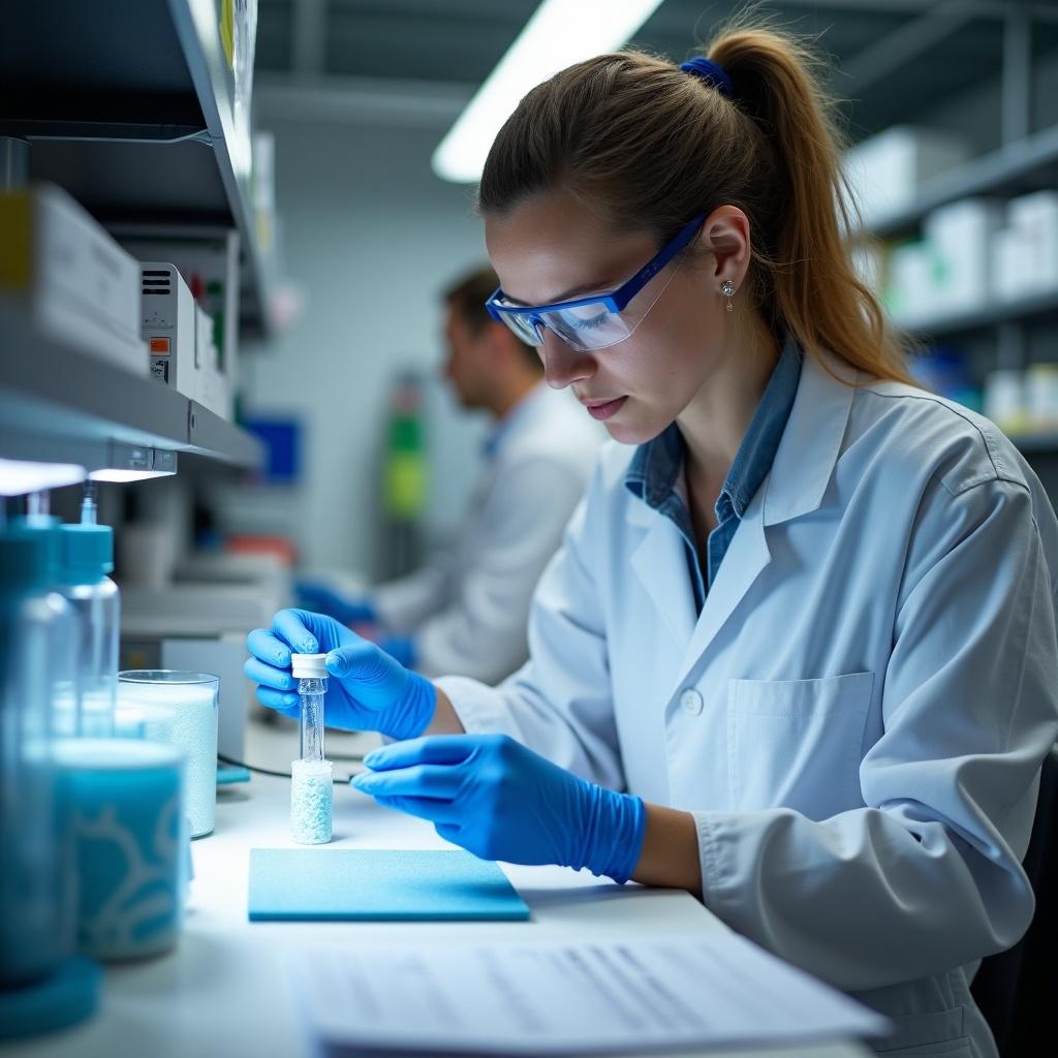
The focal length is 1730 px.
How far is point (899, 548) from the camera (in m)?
1.179
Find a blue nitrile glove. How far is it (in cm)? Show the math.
Location: (509, 802)
Edge pixels: (365, 759), (643, 842)
Apparent span = √((643 - 365)² + (842 - 759)²) = 290 px
Physical span ≈ 18.0 cm
Depth = focal length × physical span / apparent span = 1730 × 18.0 / 290 = 107.4 cm
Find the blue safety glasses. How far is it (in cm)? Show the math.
Location: (592, 309)
Edge pixels: (519, 337), (705, 218)
Apparent span = √((705 - 519)² + (337 - 218)²) = 221 px
Physical span ≈ 15.5 cm
Depth = focal length × physical span / apparent span = 1730 × 15.5 / 221 = 121.3 cm
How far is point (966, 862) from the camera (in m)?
1.095
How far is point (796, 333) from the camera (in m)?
1.320
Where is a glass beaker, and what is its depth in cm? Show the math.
Location: (183, 728)
Edge pixels: (160, 668), (211, 832)
Apparent span = √((211 - 160)² + (832 - 668)²) = 172 px
Physical span ≈ 11.5 cm
Depth = focal length × physical span / apparent span = 1730 × 11.5 / 172 = 115.7 cm
